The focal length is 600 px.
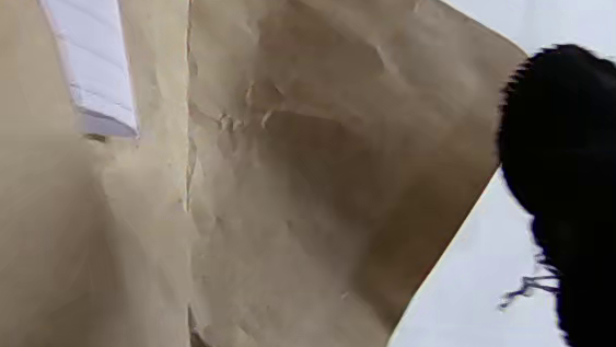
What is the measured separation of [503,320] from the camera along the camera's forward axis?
63.2 cm

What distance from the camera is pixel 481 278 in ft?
2.068

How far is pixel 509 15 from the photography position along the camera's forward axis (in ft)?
2.531

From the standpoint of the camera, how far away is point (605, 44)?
2.701 feet

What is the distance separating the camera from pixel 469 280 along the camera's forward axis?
625mm

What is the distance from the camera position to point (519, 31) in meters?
0.769

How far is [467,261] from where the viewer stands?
62.8 cm
